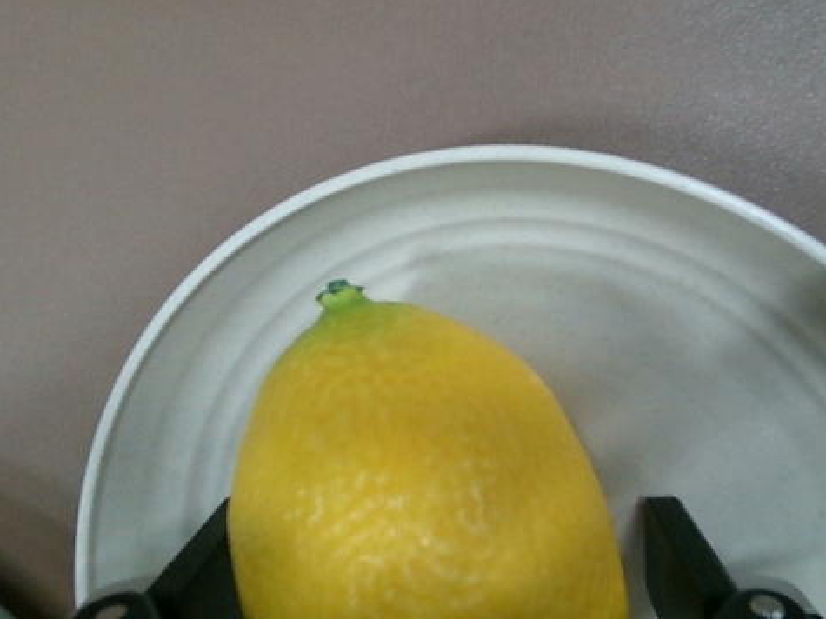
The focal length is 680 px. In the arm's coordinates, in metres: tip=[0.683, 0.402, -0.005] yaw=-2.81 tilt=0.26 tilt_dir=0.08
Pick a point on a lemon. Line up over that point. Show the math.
Lemon: at (419, 522)
Where the gripper would land: (455, 505)
Error right in the picture ≈ 0.017 m, ignoring height (the point only appears left of the landing spot because of the viewpoint)
Error up in the picture ≈ 0.027 m, ignoring height (the point only appears below the landing spot because of the viewpoint)
Picture right, in the arm's axes = (cos(yaw), sin(yaw)) = (cos(-2.81), sin(-2.81)) = (-0.946, -0.326)
Picture up, in the arm's axes = (-sin(yaw), cos(yaw)) = (0.326, -0.946)
Move = error right × picture right + error up × picture up = 0.017 × (-0.946, -0.326) + 0.027 × (0.326, -0.946) = (-0.007, -0.031) m
Target = tip + move = (0.683, 0.402) + (-0.007, -0.031) = (0.676, 0.371) m
Length of the move = √((-0.007)² + (-0.031)²) = 0.032 m
Lined up before the move (within 0.02 m)? 0.032 ≥ 0.02, so no
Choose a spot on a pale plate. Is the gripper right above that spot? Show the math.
Pale plate: at (729, 366)
Where the gripper would land: (455, 505)
Error right in the picture ≈ 0.062 m
Error up in the picture ≈ 0.039 m
Picture right, in the arm's axes = (cos(yaw), sin(yaw)) = (cos(-2.81), sin(-2.81)) = (-0.946, -0.326)
Picture up, in the arm's axes = (-sin(yaw), cos(yaw)) = (0.326, -0.946)
Move = error right × picture right + error up × picture up = 0.062 × (-0.946, -0.326) + 0.039 × (0.326, -0.946) = (-0.046, -0.057) m
Target = tip + move = (0.683, 0.402) + (-0.046, -0.057) = (0.637, 0.345) m
Length of the move = √((-0.046)² + (-0.057)²) = 0.073 m
Lined up (within 0.02 m)? 0.073 ≥ 0.02, so no
